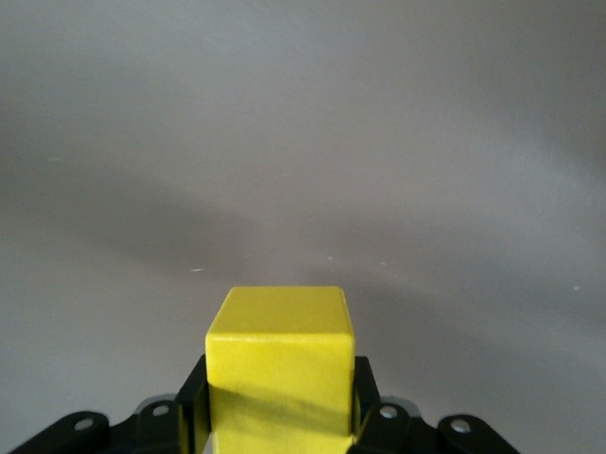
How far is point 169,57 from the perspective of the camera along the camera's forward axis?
10.56 inches

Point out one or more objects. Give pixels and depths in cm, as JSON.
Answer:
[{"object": "block", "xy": [281, 345], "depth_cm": 12.9}]

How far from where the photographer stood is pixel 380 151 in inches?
10.74

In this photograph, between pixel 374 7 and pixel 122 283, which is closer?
pixel 374 7

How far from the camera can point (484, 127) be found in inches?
10.37

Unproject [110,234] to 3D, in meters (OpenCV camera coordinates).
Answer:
(-0.148, 0.006, 0.305)

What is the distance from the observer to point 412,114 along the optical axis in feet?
0.869

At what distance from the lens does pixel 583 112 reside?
0.839ft

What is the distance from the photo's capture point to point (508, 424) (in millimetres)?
321

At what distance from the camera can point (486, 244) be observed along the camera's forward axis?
0.283 metres

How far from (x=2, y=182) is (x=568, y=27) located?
1.340 feet

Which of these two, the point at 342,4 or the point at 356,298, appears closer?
the point at 342,4

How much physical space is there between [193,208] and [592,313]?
31.2 cm

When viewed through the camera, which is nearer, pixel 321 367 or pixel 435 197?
pixel 321 367

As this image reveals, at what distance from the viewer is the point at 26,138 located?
11.45 inches

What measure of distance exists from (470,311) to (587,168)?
130mm

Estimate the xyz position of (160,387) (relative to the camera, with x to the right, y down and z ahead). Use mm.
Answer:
(-123, 138, 338)

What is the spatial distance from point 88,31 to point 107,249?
155 millimetres
